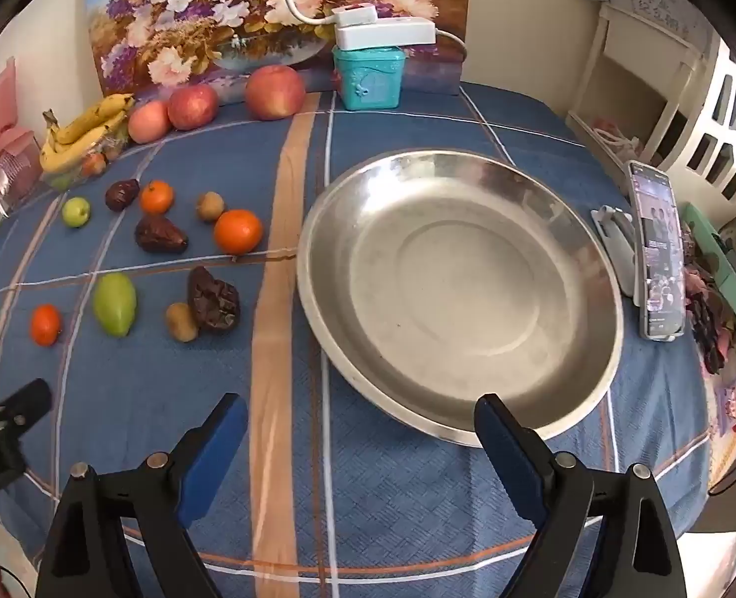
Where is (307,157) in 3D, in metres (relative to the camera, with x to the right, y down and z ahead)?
(-0.057, -0.136, 0.267)

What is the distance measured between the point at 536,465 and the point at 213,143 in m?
0.40

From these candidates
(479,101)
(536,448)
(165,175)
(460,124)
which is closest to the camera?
(536,448)

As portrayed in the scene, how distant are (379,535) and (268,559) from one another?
0.213 ft

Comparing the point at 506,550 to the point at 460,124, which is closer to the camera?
the point at 506,550

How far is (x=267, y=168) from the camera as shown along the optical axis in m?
0.26

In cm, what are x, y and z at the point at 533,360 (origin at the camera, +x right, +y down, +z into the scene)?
(11.2, 4.0, 18.1)

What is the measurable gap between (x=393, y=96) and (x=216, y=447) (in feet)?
1.31

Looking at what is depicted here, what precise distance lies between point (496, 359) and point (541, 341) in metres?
0.04

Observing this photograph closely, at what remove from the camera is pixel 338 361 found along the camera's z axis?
0.15 m

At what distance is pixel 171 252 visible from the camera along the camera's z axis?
214mm

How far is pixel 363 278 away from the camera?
0.21 m

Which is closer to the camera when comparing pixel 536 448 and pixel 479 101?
pixel 536 448

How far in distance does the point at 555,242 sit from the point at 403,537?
24.6cm

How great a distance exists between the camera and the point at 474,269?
0.22 m

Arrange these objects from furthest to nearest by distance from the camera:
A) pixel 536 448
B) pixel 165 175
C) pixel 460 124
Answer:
pixel 460 124 → pixel 165 175 → pixel 536 448

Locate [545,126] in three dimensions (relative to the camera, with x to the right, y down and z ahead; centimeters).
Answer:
(27.7, -27.0, 36.0)

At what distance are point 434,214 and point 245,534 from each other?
26.4cm

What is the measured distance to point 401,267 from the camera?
0.21 meters

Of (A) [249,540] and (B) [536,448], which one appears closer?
(B) [536,448]

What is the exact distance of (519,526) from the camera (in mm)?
126

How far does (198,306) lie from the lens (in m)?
0.16

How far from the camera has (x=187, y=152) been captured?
0.955 feet
